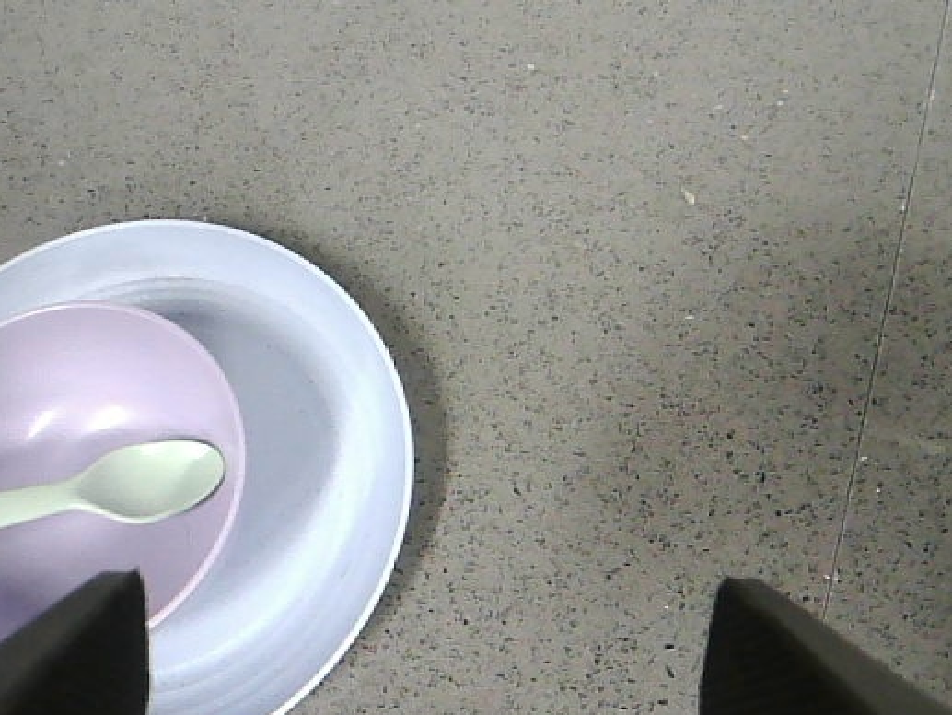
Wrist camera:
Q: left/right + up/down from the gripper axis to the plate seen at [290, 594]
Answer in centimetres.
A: Move 5.4 cm left and 12.0 cm down.
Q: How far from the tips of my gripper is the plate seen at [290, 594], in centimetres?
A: It's 24.0 cm.
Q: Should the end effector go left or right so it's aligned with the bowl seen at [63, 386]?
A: Should be left.
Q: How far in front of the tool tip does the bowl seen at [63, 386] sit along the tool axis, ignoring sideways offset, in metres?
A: Roughly 0.262 m ahead of the tips.
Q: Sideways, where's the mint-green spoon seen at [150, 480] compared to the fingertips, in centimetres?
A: Around 11.2 cm left.
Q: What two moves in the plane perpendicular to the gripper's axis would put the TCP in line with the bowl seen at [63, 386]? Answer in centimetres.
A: Move the gripper 15.4 cm left and 5.7 cm down.
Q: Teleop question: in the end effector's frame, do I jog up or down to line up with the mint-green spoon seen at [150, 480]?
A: Go down.
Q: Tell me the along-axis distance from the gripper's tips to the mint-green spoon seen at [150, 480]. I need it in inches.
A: That'd be 9.0 in.
